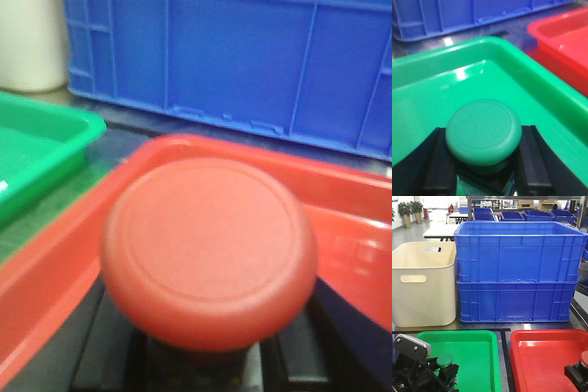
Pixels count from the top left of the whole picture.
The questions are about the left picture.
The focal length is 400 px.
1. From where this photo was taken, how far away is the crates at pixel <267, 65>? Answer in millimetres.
approx. 376 millimetres
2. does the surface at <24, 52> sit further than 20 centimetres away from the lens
yes
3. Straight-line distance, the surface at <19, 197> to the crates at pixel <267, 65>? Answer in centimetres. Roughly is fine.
approx. 24 centimetres
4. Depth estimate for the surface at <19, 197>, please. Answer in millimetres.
approx. 288 millimetres
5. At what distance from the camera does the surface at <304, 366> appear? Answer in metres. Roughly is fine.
approx. 0.08 metres
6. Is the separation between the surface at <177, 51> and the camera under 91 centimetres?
yes
